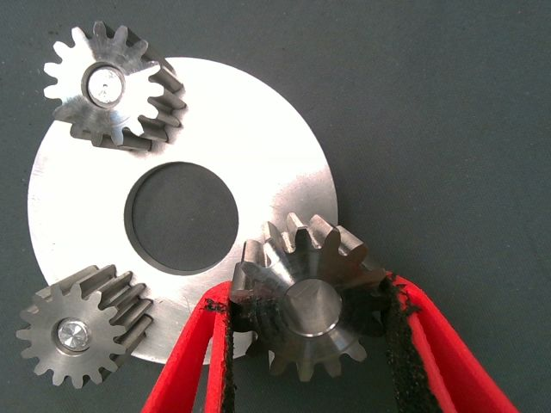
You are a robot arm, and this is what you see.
Looking through the camera, the spot at (479, 315) is about 0.158 meters away.
The z-distance from the camera to the spot at (191, 98) is 0.139 meters.
The estimated depth of the spot at (105, 157) from the camera is 0.142 meters.
As the crow flies, the spot at (281, 200) to the spot at (405, 178) is 0.057 meters.
Straight-line distance, the spot at (191, 98) to the spot at (105, 157): 0.045 meters.
As the crow flies, the spot at (290, 108) to the spot at (479, 315) is 0.132 meters.
The image puts the spot at (112, 362) at a depth of 0.125 meters.
The spot at (281, 200) appears at a camera distance of 0.144 meters.
